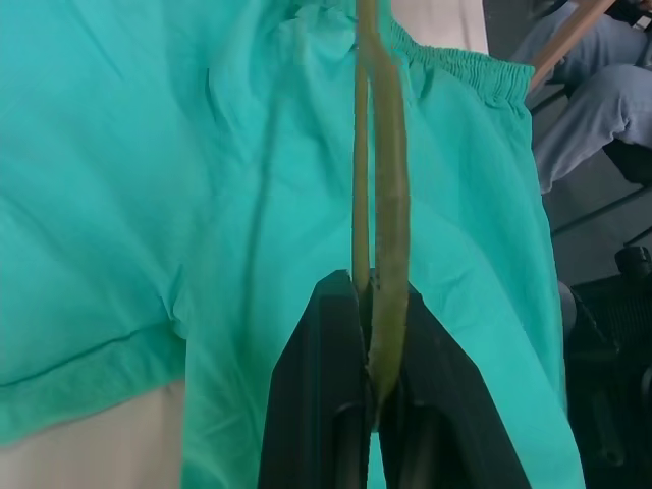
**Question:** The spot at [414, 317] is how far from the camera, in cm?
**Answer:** Estimated at 7.0 centimetres.

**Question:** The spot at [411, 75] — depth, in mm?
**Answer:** Close to 256 millimetres.

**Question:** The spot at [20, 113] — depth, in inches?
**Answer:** Around 6.0 inches.

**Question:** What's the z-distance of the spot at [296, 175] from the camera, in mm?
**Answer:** The spot at [296, 175] sits about 186 millimetres away.

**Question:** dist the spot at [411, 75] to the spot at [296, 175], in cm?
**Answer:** roughly 12.4 centimetres

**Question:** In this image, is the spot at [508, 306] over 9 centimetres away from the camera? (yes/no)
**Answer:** Yes.

